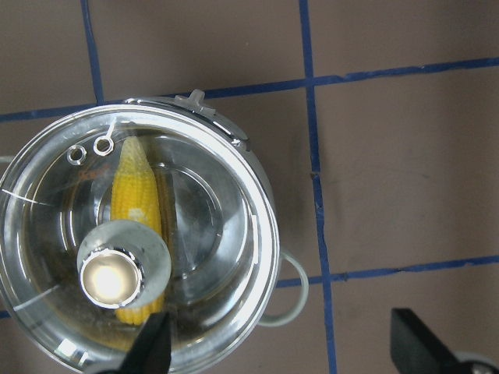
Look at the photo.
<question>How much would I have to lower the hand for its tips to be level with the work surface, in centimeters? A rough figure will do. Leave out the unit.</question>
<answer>27</answer>
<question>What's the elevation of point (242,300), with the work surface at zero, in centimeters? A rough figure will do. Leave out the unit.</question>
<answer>12</answer>
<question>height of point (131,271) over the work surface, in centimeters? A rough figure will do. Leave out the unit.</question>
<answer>19</answer>
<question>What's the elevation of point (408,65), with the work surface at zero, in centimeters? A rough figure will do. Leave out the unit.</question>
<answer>0</answer>
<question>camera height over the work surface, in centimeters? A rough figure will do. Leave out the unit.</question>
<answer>42</answer>
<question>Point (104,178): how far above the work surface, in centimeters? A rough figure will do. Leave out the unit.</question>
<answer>5</answer>
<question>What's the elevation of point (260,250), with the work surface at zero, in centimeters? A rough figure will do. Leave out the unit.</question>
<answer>12</answer>
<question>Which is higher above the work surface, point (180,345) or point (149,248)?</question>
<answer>point (149,248)</answer>
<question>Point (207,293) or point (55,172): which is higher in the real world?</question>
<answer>point (55,172)</answer>
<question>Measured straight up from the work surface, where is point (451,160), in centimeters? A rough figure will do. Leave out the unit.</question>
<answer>0</answer>
